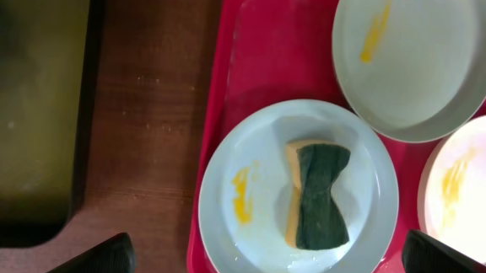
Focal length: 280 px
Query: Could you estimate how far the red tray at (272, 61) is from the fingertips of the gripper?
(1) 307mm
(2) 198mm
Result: (2)
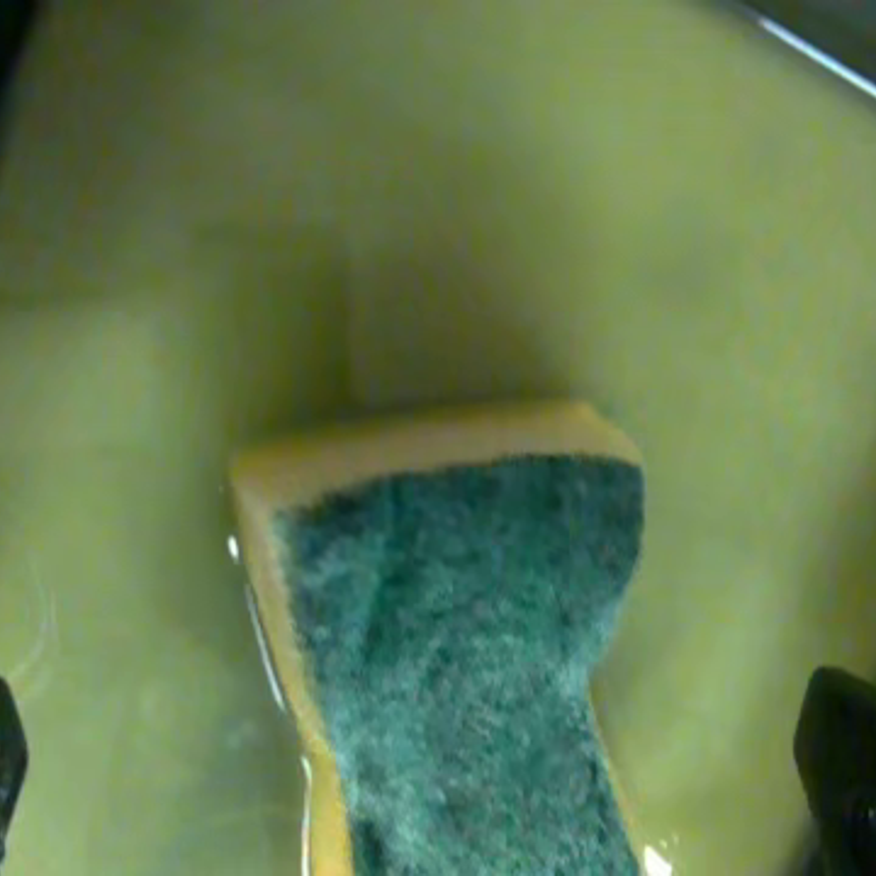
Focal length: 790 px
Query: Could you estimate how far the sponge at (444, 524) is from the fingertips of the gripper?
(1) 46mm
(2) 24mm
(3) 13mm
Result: (2)
